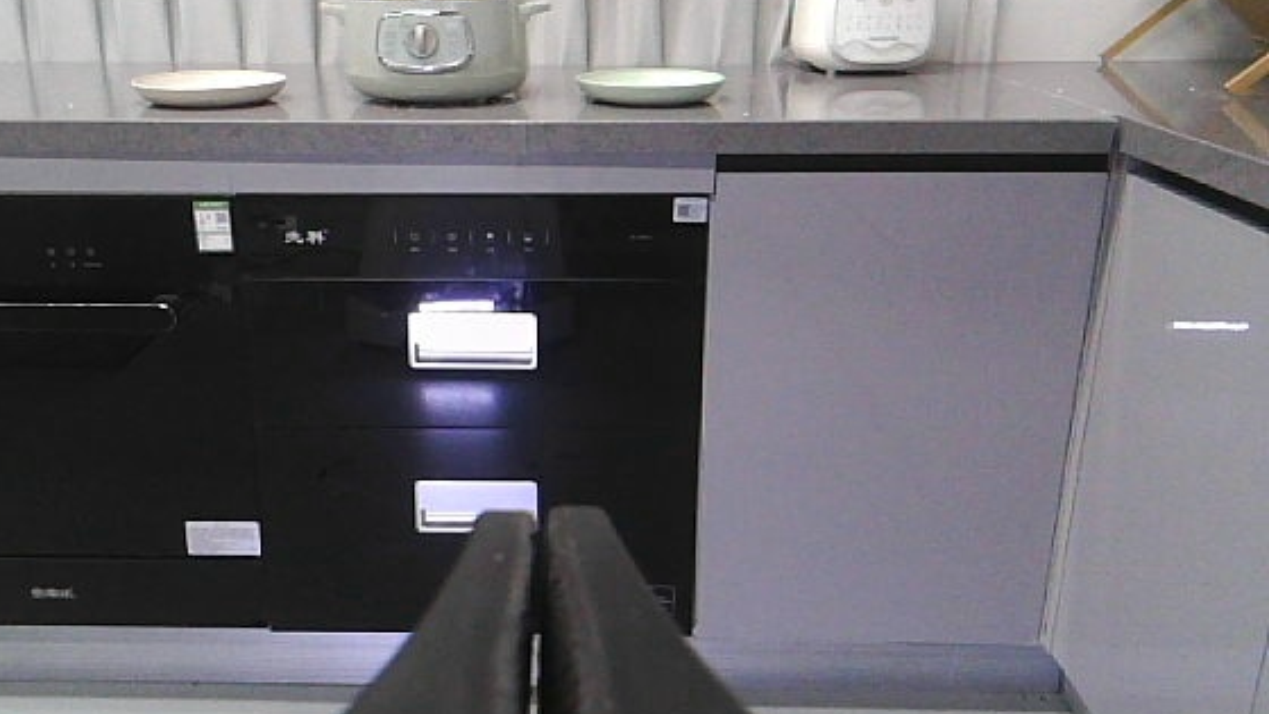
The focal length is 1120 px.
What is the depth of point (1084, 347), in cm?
140.3
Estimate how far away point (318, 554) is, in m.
1.545
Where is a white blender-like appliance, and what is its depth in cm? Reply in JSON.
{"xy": [864, 12], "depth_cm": 168.1}
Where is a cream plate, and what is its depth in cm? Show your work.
Position in the image: (168, 87)
Endpoints: (137, 89), (279, 89)
Span in the image = 279 − 137 = 142 px
Actual span ≈ 17.9 cm
Distance = focal length × actual span ÷ span in the image = 1120 × 17.9 ÷ 142 = 141.2 cm
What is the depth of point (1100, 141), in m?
1.307
